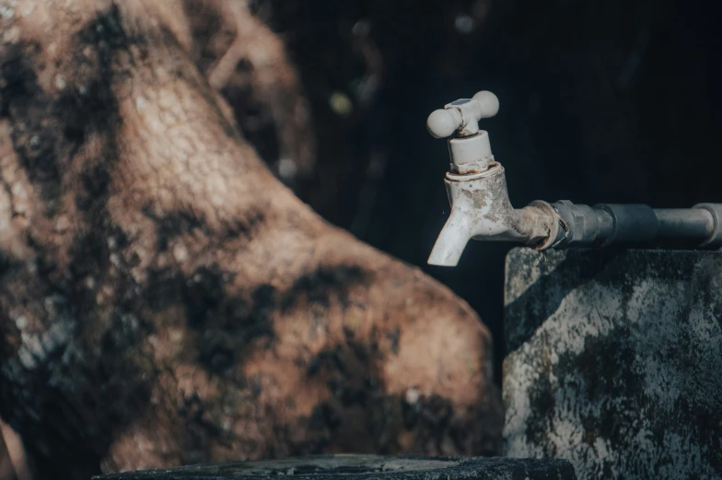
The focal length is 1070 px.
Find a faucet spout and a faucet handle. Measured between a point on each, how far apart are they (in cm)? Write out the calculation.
Faucet spout: pixel (487, 216), depth: about 70.6 cm
Faucet handle: pixel (462, 115), depth: about 69.1 cm
Difference across the image: about 6.7 cm
Depth difference = 70.6 - 69.1 = 1.5 cm
Total distance = sqrt(difference across the image^2 + depth difference^2) = sqrt(6.7^2 + 1.5^2) = 6.9 cm
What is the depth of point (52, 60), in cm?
90.9
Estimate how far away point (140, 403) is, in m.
0.869
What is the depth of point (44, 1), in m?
0.922
